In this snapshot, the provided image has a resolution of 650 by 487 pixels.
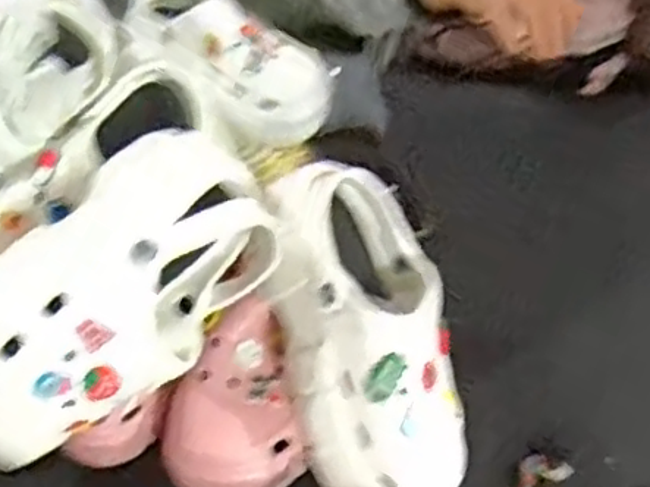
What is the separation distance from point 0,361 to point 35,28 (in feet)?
0.819

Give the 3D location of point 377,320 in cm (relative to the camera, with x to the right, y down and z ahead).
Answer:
(3.4, 5.1, 57.3)

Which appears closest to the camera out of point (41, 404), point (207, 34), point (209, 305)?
point (41, 404)

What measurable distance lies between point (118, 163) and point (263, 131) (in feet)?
1.051

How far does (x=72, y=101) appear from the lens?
2.132 feet

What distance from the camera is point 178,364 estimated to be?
591 mm

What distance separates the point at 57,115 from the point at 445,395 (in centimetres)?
35.1

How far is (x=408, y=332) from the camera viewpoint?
58.0cm

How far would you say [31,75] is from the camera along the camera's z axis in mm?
624

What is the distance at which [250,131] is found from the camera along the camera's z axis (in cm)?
86.4

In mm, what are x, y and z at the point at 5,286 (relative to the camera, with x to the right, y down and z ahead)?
(-198, 27, 526)

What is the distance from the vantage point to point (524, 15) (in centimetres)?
83.9

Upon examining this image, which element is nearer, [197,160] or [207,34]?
[197,160]

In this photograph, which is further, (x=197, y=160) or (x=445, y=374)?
(x=445, y=374)

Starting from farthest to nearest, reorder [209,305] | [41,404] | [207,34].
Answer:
1. [207,34]
2. [209,305]
3. [41,404]

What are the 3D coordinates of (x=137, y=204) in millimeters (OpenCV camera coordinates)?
(-119, -25, 543)

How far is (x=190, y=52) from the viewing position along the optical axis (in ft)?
2.811

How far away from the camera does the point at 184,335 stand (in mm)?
600

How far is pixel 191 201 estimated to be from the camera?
550mm

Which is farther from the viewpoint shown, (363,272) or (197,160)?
(363,272)

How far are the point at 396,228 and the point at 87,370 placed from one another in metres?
0.242

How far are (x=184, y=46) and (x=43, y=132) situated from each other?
0.862 feet

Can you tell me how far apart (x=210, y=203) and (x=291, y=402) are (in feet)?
0.537
